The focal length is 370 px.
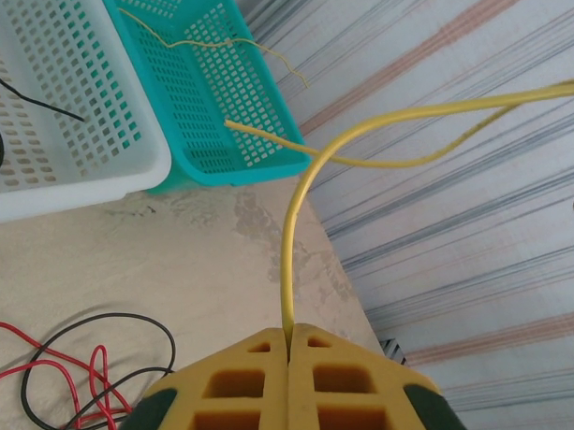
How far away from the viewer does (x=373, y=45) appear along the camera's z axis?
0.681 meters

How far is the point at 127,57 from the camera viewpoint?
0.325 meters

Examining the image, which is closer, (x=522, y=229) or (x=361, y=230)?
(x=522, y=229)

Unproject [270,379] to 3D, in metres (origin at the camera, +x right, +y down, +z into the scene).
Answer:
(-0.003, 0.030, 0.067)

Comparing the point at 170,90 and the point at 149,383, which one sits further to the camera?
the point at 170,90

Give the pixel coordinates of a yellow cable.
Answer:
(290, 239)

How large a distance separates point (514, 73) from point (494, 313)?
41.4 centimetres

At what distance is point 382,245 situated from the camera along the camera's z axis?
2.415ft

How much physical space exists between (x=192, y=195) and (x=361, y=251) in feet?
1.353

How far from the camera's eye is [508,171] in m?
0.611

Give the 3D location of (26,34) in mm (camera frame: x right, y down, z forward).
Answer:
(-251, -175, 344)

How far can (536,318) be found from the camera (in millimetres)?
628

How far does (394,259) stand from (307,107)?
359mm

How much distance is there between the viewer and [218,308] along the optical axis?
0.430 meters

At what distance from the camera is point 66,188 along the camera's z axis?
23.3 cm

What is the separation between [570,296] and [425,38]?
1.639ft

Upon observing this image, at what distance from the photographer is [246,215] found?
0.543 meters

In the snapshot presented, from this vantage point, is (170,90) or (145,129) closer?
(145,129)
